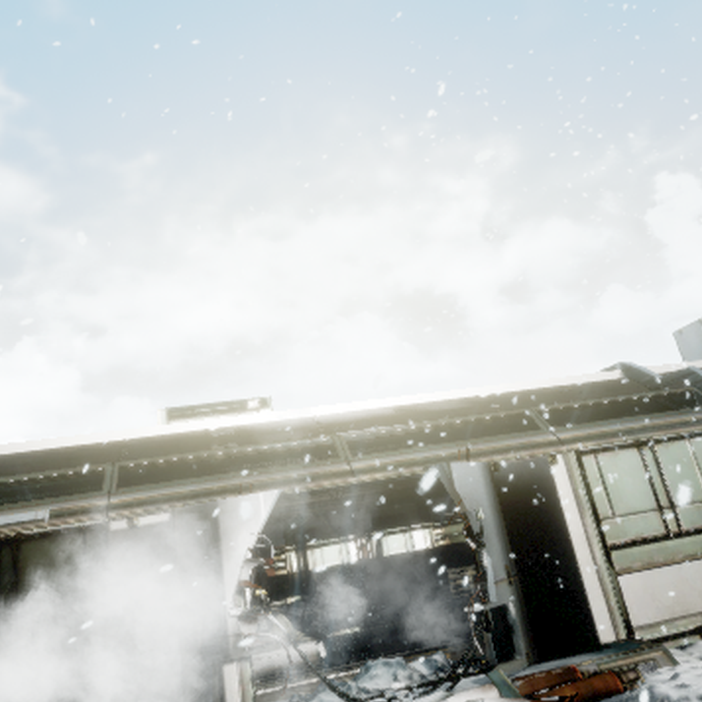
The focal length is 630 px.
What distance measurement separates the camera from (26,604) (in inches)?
319

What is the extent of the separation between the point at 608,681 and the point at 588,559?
8.01 feet

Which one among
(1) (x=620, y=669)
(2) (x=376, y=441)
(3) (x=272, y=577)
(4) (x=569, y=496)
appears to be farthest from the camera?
(3) (x=272, y=577)

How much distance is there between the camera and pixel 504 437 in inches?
429

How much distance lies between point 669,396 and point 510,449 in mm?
4722

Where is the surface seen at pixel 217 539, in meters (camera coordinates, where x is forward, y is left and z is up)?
(8.49, 1.78, -2.45)

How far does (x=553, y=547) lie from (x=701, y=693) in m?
3.50

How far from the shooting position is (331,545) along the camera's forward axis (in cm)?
1732

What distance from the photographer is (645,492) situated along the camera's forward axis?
1038 cm

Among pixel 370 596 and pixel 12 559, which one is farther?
pixel 370 596

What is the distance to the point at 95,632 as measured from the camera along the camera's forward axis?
8.18 metres

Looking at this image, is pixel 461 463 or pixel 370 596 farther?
pixel 370 596

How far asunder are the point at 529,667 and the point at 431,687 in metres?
1.36

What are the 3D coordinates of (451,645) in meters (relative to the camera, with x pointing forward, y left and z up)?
(14.03, -2.06, -6.15)

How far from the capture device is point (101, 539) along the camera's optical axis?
8495mm

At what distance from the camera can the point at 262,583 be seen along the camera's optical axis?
15192mm

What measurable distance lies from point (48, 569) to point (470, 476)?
583 centimetres

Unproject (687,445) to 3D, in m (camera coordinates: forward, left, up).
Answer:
(10.80, -5.50, -1.51)

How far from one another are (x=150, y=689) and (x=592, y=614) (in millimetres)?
6246

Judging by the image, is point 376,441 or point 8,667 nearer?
point 8,667

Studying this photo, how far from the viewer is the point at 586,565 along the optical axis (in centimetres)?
997

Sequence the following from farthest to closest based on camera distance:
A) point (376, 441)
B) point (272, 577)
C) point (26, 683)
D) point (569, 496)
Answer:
point (272, 577)
point (376, 441)
point (569, 496)
point (26, 683)

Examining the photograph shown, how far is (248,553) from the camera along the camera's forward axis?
9142 millimetres
